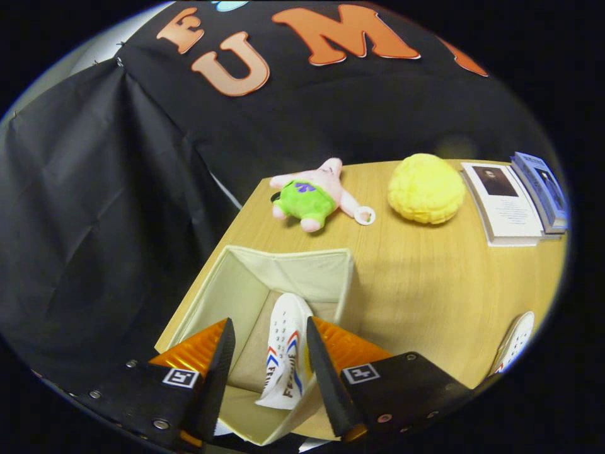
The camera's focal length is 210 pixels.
In terms of depth, which comes first from the camera: the light wooden table @ (426, 284) or the spot at pixel (184, 359)?
spot at pixel (184, 359)
Please report the distance between the lens and the spot at pixel (397, 176). [cm]
38.4
From where this photo was taken, how far away is the cream fabric storage box @ (293, 268), in cm?
25.6
